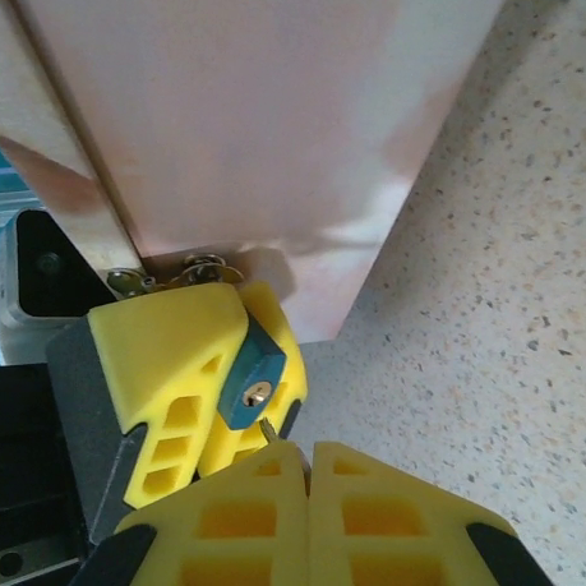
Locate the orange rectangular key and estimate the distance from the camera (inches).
I can't answer that: there isn't an orange rectangular key in the photo.
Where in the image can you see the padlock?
(250, 373)
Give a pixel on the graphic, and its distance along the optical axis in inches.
I can't find the graphic in this picture.
